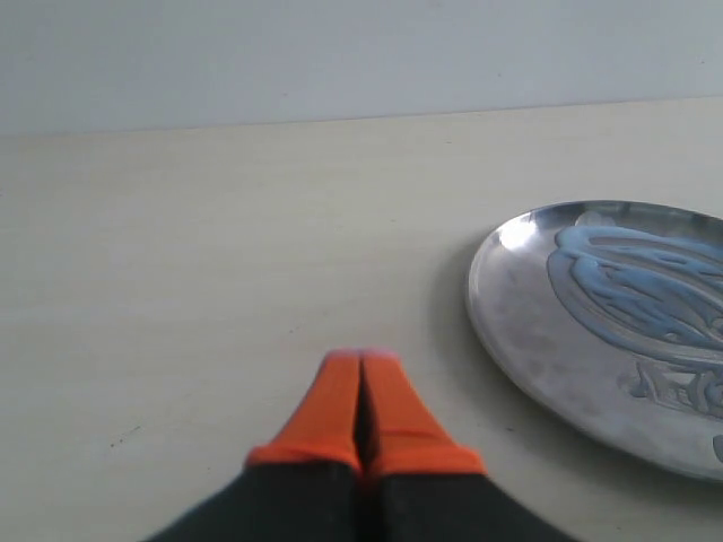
**Question:** Please report the distance between the lens and the spot at pixel (255, 155).
[1] 1.078 metres
[2] 2.038 metres
[3] 0.570 metres
**Answer:** 3

**Question:** Would you say the spot at pixel (383, 219) or the spot at pixel (459, 514) is farther from the camera?
[1] the spot at pixel (459, 514)
[2] the spot at pixel (383, 219)
**Answer:** 2

**Question:** Find how much deeper the spot at pixel (32, 151) is than the spot at pixel (50, 405) in this image.
[1] 0.525 metres
[2] 0.266 metres
[3] 0.135 metres
[4] 1.037 metres
**Answer:** 2

**Question:** I need the actual distance from the spot at pixel (50, 405) to the spot at pixel (115, 203), not the on-screen one.
[1] 0.049 metres
[2] 0.223 metres
[3] 0.105 metres
[4] 0.023 metres
**Answer:** 2

**Question:** What's the distance to the spot at pixel (115, 203) from the camera position?
[1] 1.002 metres
[2] 0.496 metres
[3] 2.025 metres
**Answer:** 2

**Question:** need distance the spot at pixel (383, 219) to the spot at pixel (497, 320)
[1] 0.147 metres
[2] 0.102 metres
[3] 0.211 metres
**Answer:** 1

**Question:** Is distance camera to the spot at pixel (497, 320) smaller than 0.2 metres?
[1] No
[2] Yes
**Answer:** 1

**Question:** Roughly how far is the spot at pixel (255, 155) from the spot at pixel (32, 151) in the actual scene?
[1] 0.136 metres
[2] 0.234 metres
**Answer:** 2

